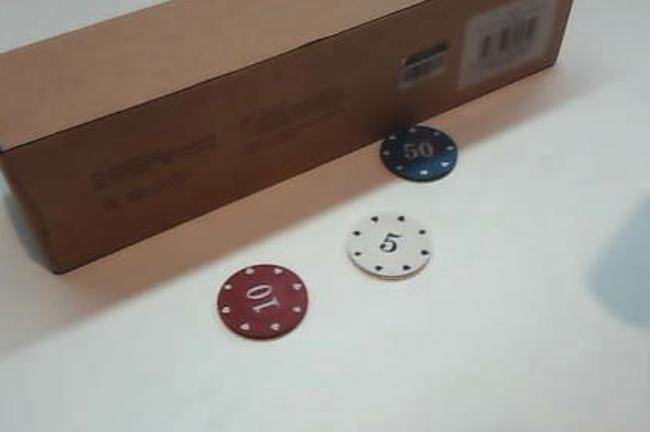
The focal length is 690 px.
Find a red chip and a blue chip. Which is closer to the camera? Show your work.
Red chip: pixel (262, 302), depth ~ 29.0 cm
Blue chip: pixel (419, 152), depth ~ 34.5 cm
Depths: 29.0 < 34.5
Closer to the camera: red chip
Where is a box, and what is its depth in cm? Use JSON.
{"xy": [129, 124], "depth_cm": 27.1}
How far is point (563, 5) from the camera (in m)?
0.359
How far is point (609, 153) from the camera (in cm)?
34.6
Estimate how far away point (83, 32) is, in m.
0.295
